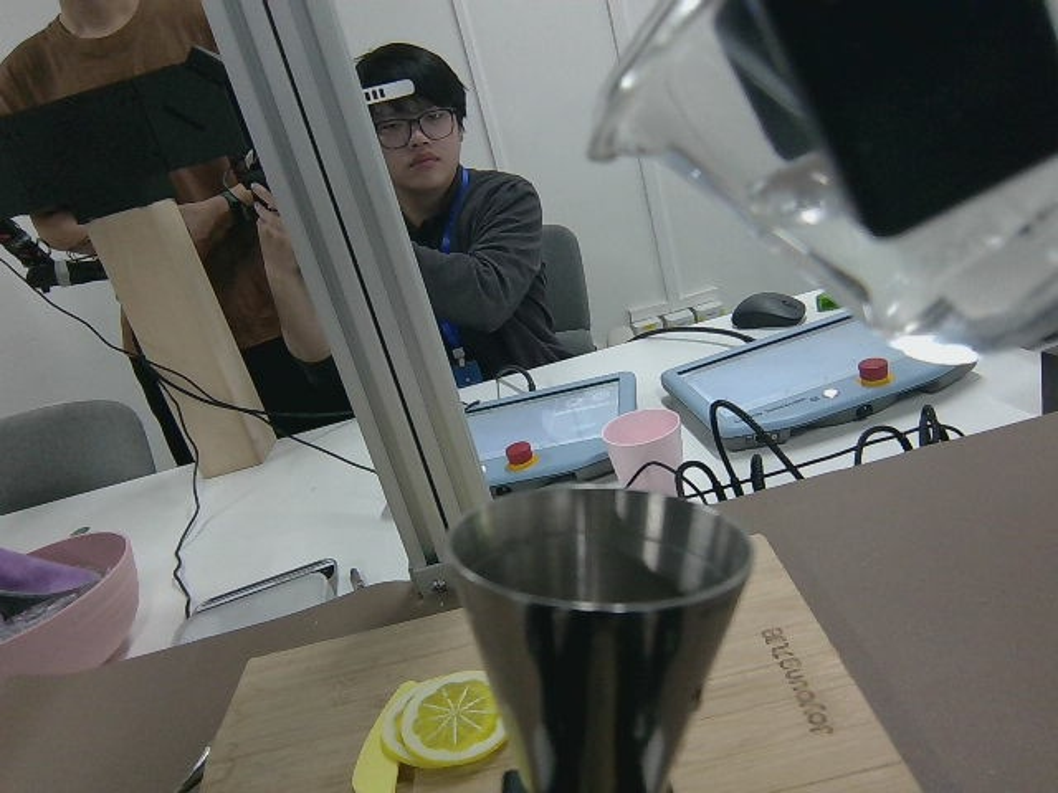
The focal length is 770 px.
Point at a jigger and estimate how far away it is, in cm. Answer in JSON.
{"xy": [595, 636], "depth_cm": 9.3}
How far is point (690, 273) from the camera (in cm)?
245.0
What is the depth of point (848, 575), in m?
0.434
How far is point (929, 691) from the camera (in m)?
0.350
